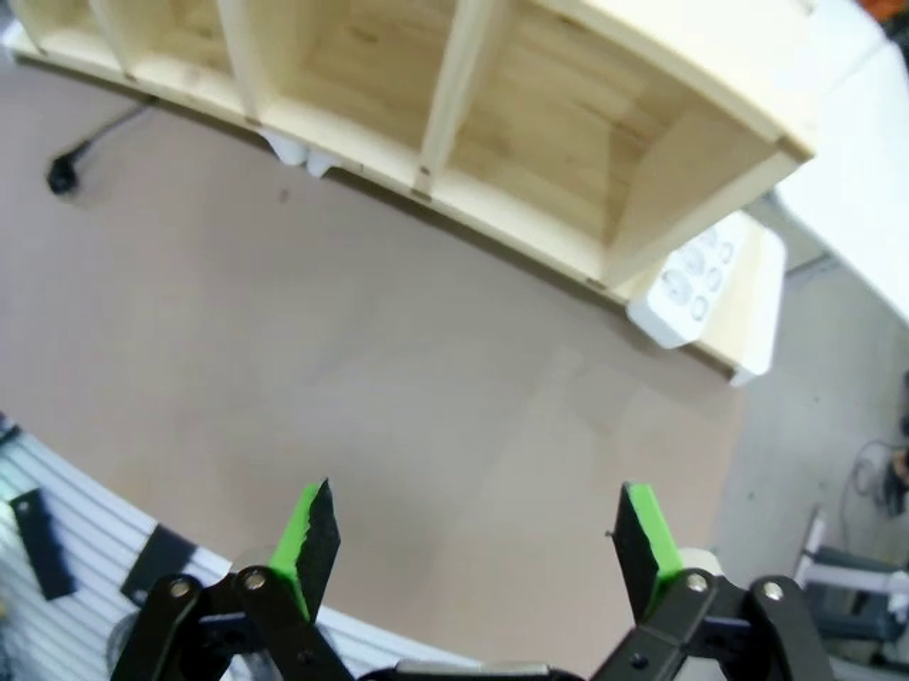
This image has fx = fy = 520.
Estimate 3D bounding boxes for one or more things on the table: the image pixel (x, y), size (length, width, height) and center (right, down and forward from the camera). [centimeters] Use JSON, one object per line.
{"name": "black power plug", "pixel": [61, 176], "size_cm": [15.7, 5.8, 4.3], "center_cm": [-41.6, -23.6, 46.6]}

